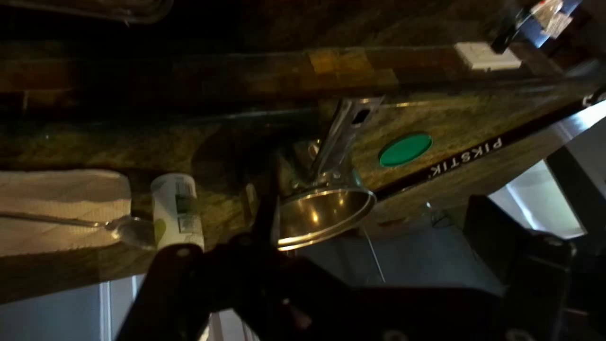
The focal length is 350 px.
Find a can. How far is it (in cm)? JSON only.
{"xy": [177, 224], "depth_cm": 38.7}
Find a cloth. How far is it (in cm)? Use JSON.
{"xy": [85, 194], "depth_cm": 38.9}
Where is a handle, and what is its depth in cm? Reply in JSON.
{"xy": [356, 108], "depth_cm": 24.2}
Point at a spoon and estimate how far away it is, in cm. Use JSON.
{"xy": [129, 228], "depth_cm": 47.2}
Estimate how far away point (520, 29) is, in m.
0.630
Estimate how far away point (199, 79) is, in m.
0.469
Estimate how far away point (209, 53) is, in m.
0.491
